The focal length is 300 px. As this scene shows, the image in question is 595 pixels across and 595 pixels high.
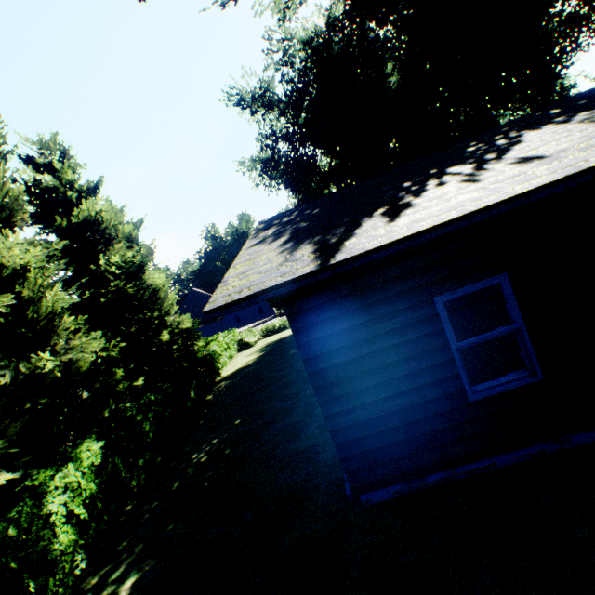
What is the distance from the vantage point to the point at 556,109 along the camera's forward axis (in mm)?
7355

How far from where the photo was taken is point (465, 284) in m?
4.20

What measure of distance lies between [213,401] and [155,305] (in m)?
8.14

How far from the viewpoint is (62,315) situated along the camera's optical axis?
8695mm

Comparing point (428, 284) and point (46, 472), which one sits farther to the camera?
point (46, 472)

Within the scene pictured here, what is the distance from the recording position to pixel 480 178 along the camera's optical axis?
153 inches

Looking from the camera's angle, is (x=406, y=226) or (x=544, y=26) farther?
(x=544, y=26)

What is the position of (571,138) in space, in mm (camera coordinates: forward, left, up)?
(4043, -3721, 2167)

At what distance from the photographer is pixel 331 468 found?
226 inches

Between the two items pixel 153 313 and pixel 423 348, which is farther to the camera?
pixel 153 313

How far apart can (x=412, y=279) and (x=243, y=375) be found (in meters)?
13.9

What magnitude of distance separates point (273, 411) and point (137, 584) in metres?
5.34

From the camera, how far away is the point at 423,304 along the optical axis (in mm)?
4270

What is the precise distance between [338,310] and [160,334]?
12496mm

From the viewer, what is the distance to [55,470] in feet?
20.0

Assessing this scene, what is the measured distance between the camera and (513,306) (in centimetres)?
416

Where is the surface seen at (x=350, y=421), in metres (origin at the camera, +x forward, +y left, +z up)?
(4.47, -0.80, -1.87)

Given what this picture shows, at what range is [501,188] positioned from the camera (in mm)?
3174

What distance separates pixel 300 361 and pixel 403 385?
10761mm

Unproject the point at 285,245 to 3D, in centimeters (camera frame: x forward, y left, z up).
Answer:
(466, 18, 81)

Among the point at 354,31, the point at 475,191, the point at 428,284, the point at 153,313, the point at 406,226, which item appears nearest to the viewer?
the point at 406,226

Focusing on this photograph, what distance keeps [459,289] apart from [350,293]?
1530 millimetres

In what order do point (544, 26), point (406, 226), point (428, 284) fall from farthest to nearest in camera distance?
1. point (544, 26)
2. point (428, 284)
3. point (406, 226)
